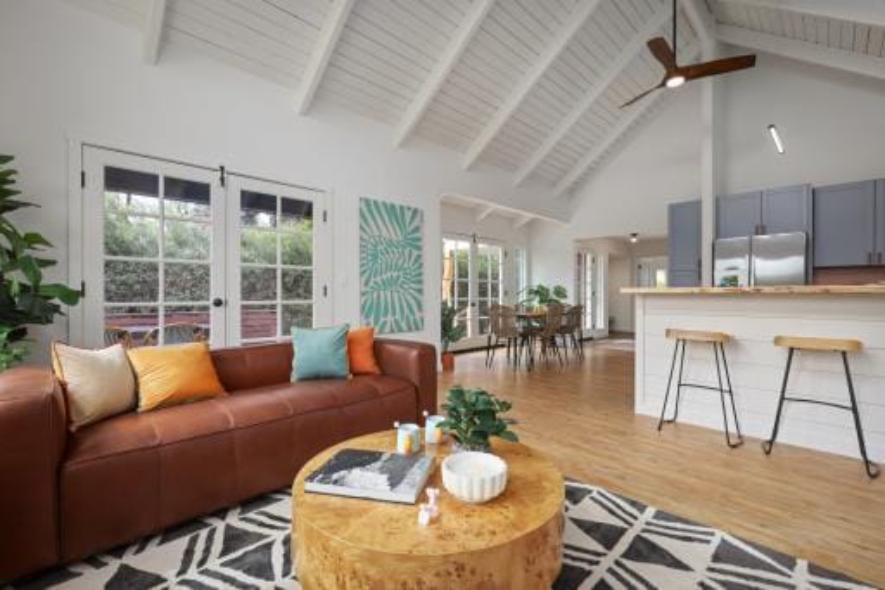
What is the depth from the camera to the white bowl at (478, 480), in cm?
122.8
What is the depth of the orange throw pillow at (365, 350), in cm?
291.2
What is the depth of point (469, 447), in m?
1.517
